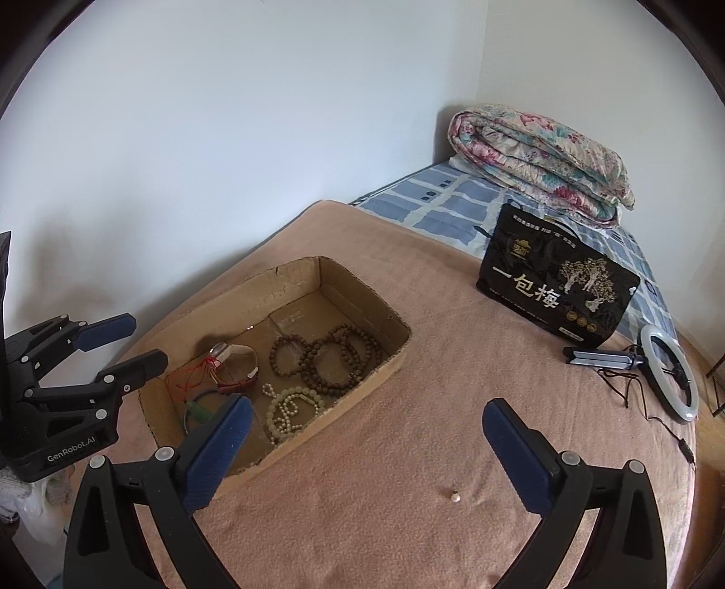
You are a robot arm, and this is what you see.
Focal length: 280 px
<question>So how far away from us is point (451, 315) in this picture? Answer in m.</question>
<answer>That's 0.379 m.</answer>
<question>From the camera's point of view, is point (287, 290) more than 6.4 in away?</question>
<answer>Yes</answer>
